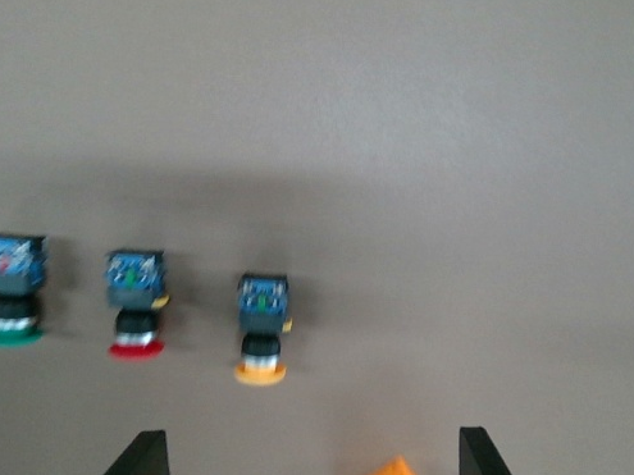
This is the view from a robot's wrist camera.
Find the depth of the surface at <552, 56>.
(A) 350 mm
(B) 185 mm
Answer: A
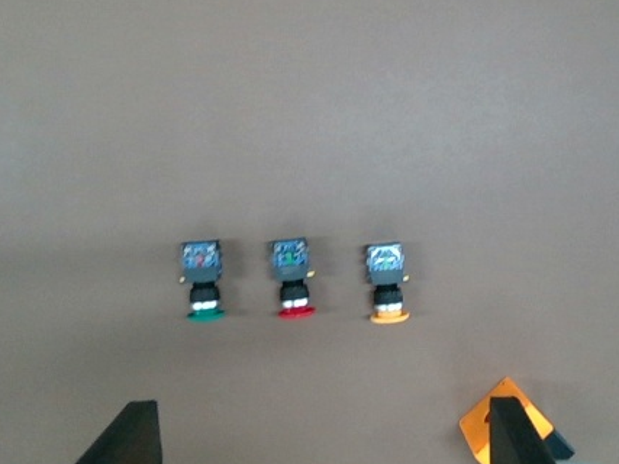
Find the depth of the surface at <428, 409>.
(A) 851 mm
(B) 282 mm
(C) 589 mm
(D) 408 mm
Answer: C
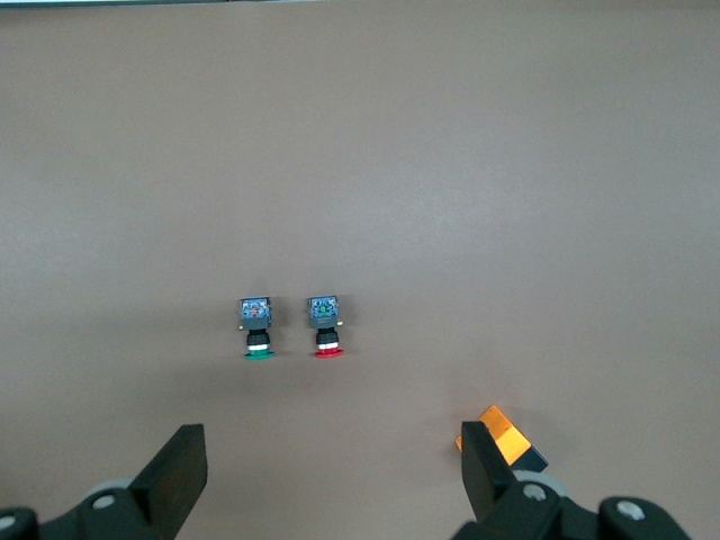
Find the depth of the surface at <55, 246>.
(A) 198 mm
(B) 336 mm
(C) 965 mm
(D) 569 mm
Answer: D
